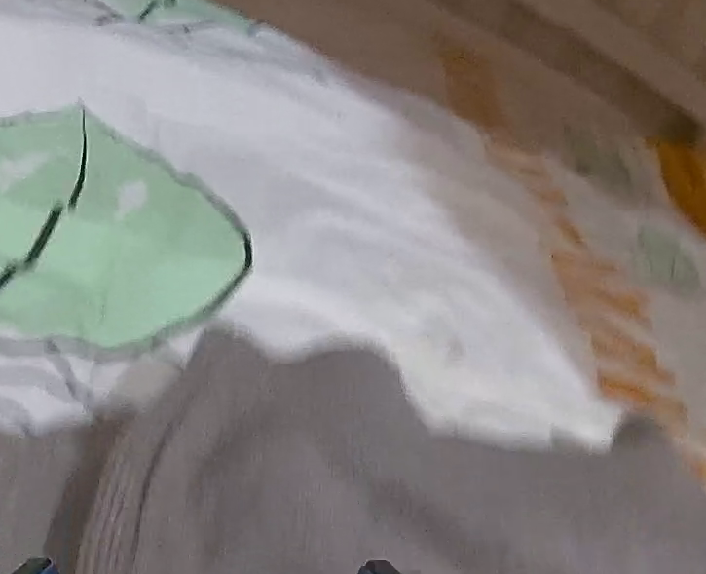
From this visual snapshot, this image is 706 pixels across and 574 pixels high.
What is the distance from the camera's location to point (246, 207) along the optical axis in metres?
0.441

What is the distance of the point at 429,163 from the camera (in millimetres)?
633

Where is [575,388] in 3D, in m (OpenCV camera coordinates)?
(0.143, 0.059, 0.449)

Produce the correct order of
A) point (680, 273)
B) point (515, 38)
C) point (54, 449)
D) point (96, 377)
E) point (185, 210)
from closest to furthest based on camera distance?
point (54, 449)
point (96, 377)
point (185, 210)
point (680, 273)
point (515, 38)

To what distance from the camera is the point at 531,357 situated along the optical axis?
0.453m

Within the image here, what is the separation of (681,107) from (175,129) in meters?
1.014

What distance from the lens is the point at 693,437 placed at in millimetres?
479

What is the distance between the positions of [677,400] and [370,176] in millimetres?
289

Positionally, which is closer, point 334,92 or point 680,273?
point 334,92

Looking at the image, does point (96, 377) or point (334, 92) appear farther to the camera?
point (334, 92)

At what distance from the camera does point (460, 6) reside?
1099mm

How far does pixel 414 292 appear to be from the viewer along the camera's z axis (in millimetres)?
442

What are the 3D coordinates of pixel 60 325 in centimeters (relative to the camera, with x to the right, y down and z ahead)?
(-11.8, 1.4, 28.0)

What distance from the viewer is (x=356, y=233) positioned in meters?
0.476

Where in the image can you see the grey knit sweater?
[315, 481]

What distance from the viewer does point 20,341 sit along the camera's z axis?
26.1cm

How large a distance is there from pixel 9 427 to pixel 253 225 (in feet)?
0.757

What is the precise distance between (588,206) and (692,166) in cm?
42.7
